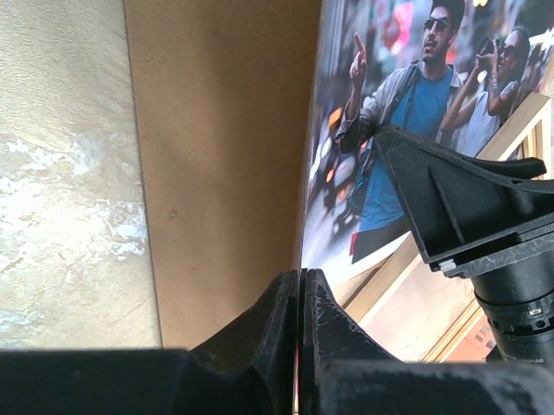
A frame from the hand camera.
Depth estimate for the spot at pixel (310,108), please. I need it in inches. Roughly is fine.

9 in from the camera.

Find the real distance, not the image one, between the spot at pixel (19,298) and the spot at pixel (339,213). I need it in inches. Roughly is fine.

Roughly 8 in.

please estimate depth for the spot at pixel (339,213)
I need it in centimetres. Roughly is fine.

The camera is 30 cm from the spot at pixel (339,213).

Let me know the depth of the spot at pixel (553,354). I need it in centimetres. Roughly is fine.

Depth: 23 cm.

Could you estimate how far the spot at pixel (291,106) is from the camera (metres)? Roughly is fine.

The depth is 0.23 m.

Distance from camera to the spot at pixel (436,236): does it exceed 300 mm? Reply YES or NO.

NO

